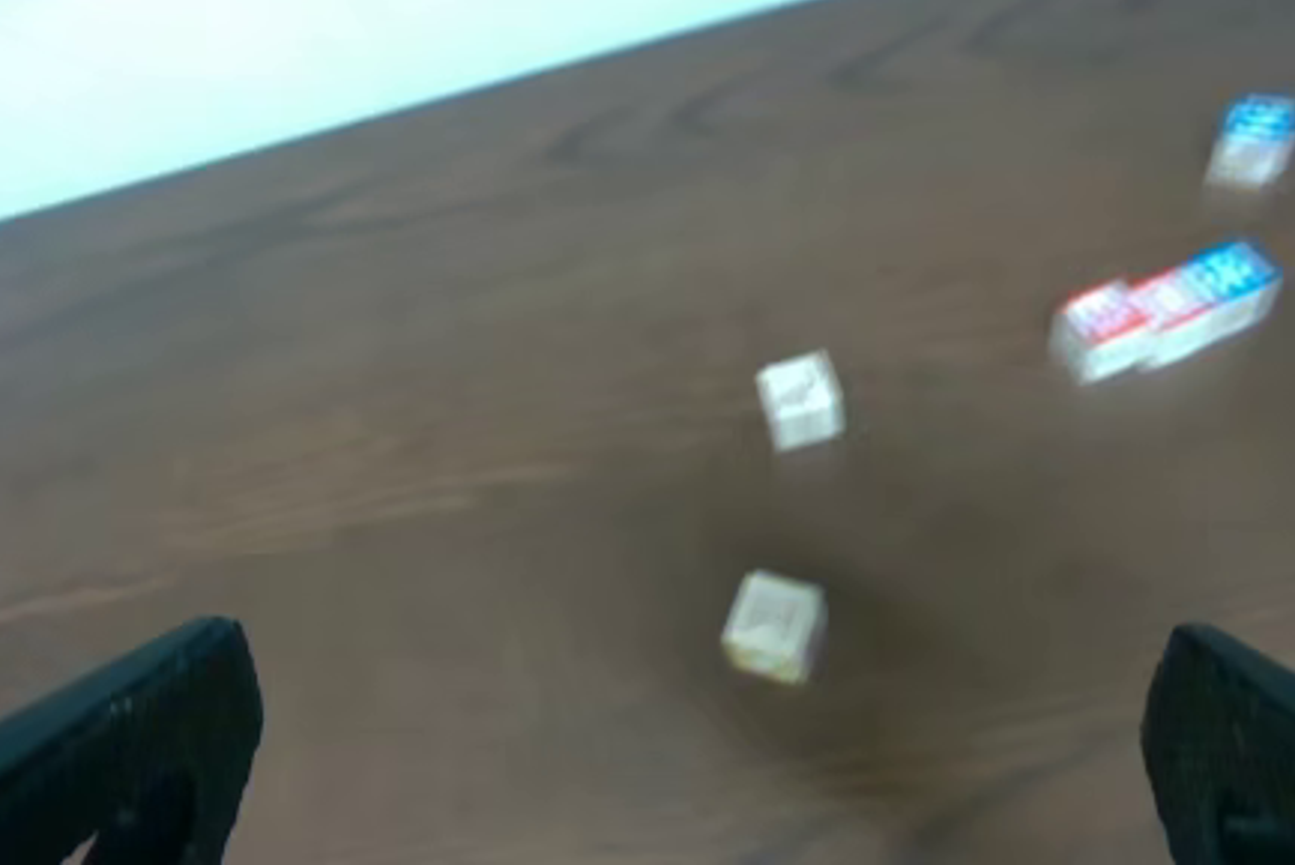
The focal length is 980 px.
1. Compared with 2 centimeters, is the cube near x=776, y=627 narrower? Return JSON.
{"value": false}
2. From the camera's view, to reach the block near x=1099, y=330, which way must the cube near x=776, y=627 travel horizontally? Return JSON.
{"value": "right"}
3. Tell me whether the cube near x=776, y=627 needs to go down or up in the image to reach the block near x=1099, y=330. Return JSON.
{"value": "up"}
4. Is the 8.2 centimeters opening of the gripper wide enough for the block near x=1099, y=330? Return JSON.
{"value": true}
